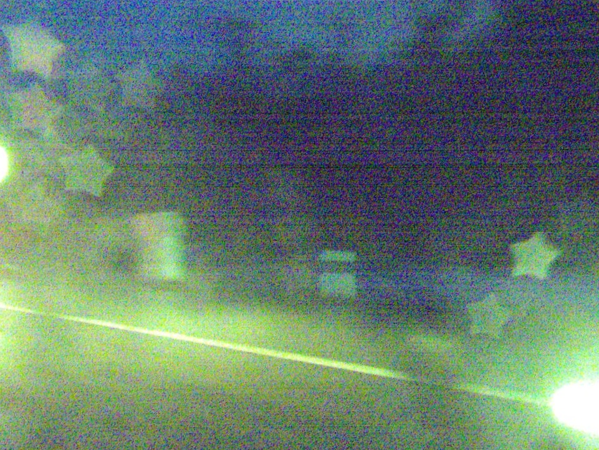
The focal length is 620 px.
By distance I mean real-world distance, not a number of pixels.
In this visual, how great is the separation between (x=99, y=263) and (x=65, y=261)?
10.8 ft

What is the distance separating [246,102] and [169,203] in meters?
10.9

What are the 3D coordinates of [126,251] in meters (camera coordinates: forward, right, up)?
(25.30, -6.93, -1.04)

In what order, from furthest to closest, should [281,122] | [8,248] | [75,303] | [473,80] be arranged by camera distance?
1. [8,248]
2. [281,122]
3. [75,303]
4. [473,80]

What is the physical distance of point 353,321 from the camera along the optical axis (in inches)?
715

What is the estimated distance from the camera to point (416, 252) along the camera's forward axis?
17.1 metres

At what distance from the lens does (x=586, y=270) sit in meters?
13.6

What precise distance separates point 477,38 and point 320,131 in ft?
76.8

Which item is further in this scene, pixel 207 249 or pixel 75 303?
pixel 207 249

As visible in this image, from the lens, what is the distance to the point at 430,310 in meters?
10.9

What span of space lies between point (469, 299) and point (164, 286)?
803 centimetres

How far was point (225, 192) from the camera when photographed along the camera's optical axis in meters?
22.4

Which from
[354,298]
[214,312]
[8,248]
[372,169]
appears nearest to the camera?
[214,312]

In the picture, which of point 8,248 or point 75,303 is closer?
point 75,303

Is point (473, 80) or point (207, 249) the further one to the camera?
point (207, 249)

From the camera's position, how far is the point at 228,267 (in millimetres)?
19692

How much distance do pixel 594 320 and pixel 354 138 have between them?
12.4 m

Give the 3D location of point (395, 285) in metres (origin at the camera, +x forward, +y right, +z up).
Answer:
(15.22, 2.36, -1.44)

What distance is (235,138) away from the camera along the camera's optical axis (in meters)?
28.5

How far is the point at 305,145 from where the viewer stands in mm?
21253

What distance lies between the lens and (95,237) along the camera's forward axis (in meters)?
27.9

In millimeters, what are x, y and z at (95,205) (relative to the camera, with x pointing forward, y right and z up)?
(28732, -9255, 877)

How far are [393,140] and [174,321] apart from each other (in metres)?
9.37
